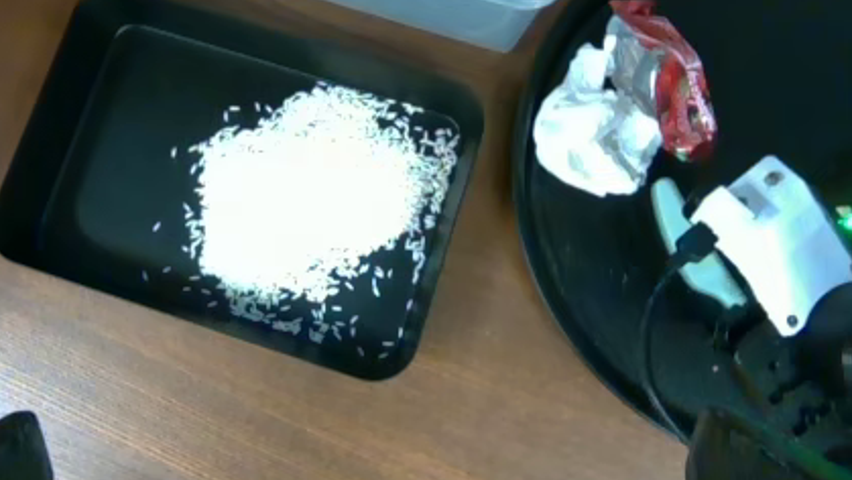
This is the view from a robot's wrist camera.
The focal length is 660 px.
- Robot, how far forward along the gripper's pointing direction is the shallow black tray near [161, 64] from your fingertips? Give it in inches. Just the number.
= 14.8
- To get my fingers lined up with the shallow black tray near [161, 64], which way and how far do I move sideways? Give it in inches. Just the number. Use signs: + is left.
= 5.7
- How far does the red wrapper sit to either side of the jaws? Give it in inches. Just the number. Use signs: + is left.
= -7.3
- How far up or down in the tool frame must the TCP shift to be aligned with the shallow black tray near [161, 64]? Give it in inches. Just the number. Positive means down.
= 1.4
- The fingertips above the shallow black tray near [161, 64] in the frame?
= no
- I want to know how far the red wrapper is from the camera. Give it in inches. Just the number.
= 15.5
